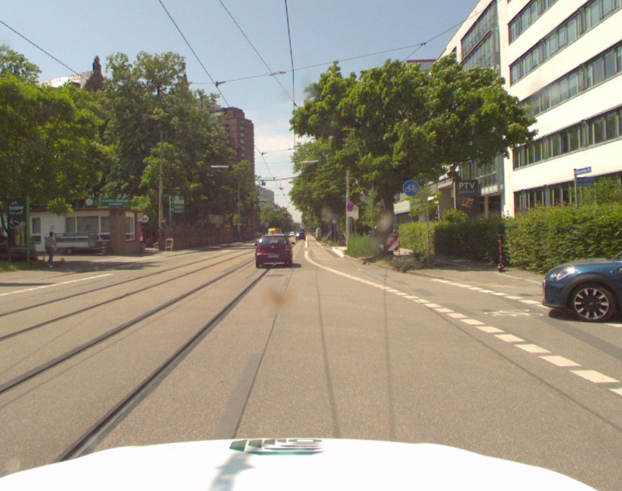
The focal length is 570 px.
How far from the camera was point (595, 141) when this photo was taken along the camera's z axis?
102 ft

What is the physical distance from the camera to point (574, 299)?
942 cm

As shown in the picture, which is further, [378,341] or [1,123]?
[1,123]

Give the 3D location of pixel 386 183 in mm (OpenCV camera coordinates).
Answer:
(2781, -2399, 21943)

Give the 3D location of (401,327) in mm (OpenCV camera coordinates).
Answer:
(1360, 1245, 9015)

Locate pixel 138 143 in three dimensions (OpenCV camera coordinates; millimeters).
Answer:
(-19613, -11411, 62068)

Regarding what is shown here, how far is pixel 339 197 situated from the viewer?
195 feet

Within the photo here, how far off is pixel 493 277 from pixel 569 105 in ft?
67.7

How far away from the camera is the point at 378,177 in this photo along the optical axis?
2195 cm

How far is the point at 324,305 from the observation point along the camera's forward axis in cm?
1174

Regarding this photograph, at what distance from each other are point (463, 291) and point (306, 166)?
50.7 metres

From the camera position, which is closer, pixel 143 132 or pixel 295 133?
pixel 295 133

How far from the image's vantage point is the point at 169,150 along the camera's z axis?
55.0 m

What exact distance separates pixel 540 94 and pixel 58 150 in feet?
100.0

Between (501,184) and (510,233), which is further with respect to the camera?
(501,184)

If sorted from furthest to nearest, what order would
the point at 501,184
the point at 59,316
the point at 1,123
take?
the point at 501,184, the point at 1,123, the point at 59,316

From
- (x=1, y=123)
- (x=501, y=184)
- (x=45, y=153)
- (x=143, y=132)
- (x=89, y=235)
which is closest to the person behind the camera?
(x=1, y=123)

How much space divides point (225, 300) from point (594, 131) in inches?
1017

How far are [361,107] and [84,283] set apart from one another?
12.5 meters

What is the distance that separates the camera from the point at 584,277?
30.4 feet

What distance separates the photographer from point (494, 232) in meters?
22.3

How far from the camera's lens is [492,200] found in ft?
166

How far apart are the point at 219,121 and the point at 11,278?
5915 cm
